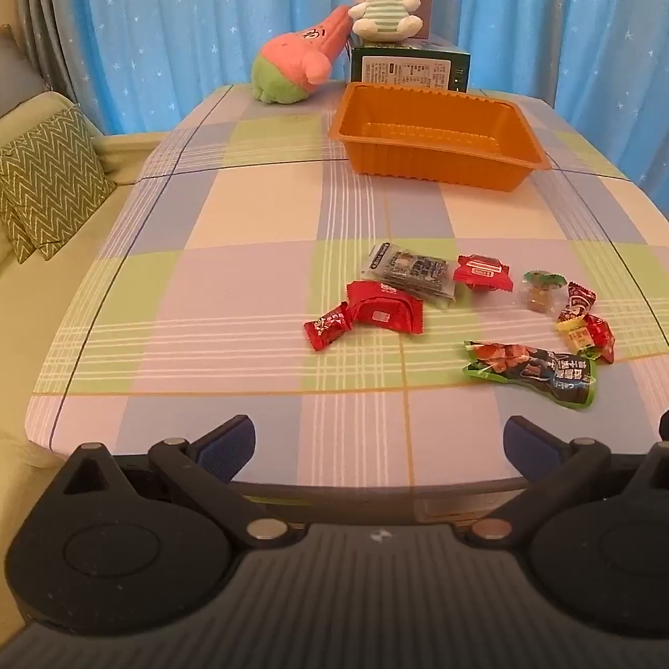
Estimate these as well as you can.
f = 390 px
| real length of the red packet at (380, 305) | 6.4 centimeters. |
| distance from camera to the green box | 53.8 centimeters. |
| the red packet at (380, 305) measured width | 3.4 centimeters. |
| depth at the green-edged dark packet at (565, 377) | 28.0 centimeters. |
| distance camera to the red packet at (380, 305) | 30.8 centimeters. |
| camera range to the orange tray | 41.4 centimeters. |
